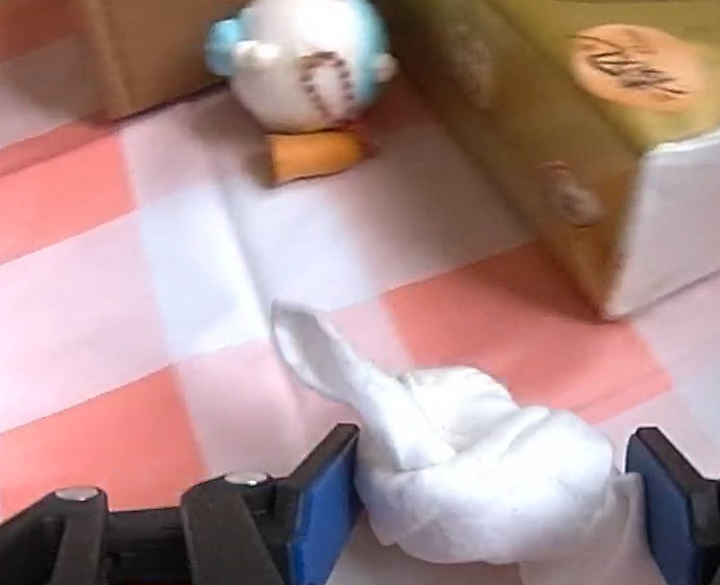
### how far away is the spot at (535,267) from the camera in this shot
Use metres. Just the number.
0.204

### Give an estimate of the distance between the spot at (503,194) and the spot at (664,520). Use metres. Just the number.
0.124

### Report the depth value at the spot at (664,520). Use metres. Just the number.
0.111

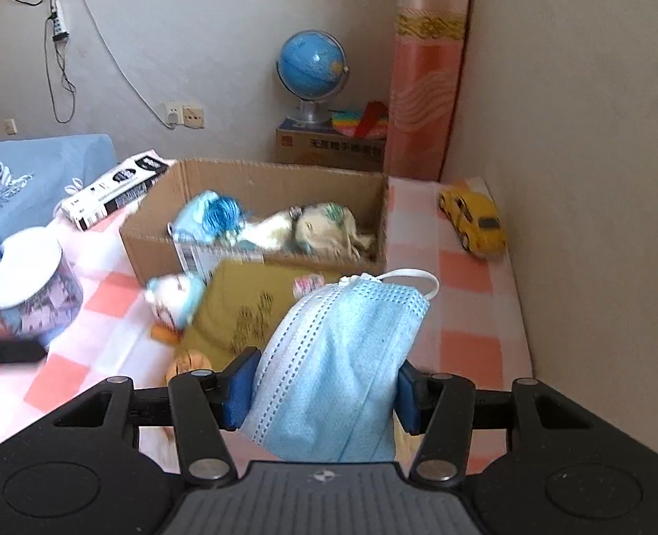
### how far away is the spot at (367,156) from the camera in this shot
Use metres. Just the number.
1.078

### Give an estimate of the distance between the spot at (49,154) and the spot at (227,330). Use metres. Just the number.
0.889

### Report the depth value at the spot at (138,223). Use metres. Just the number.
0.324

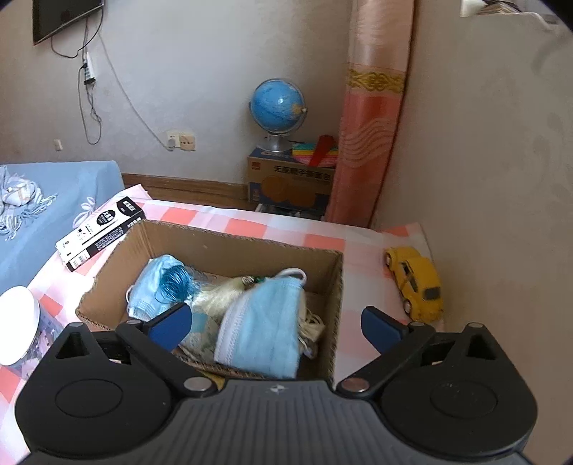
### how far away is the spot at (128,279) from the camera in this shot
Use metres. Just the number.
0.263

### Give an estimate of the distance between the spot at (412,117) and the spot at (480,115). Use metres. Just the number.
0.313

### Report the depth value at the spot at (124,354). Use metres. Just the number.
0.075

